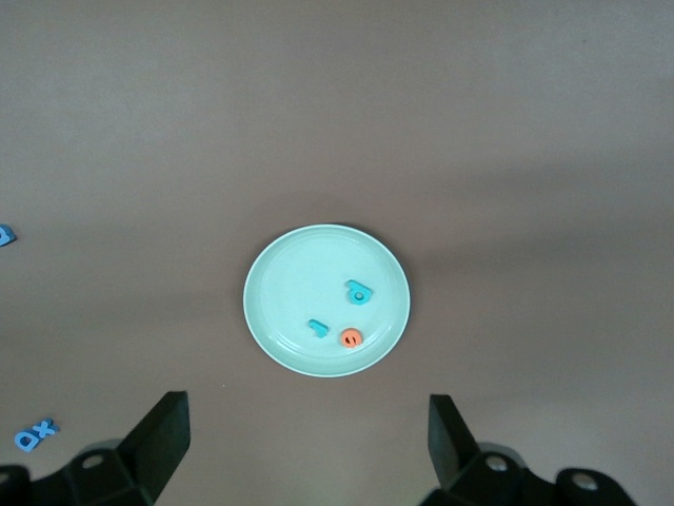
(1) Estimate the distance from the camera to the green plate near [296, 286]. In mm, please.
Solution: 500
(2) What's the distance to the spot at [294, 131] from the camera position? In mm, please.
Solution: 449
(3) What's the 3D distance the spot at [294, 131] to the green plate near [296, 286]? In mm, please.
Solution: 182
(4) The spot at [557, 207] is how far from the spot at [651, 157]? In mm, please.
Solution: 112
(5) how far is it the spot at [389, 460] to the spot at [137, 212]
In mm, please.
Solution: 478
(6) Measure the spot at [171, 183] to the spot at [554, 255], straight line. In mm, please.
Solution: 462
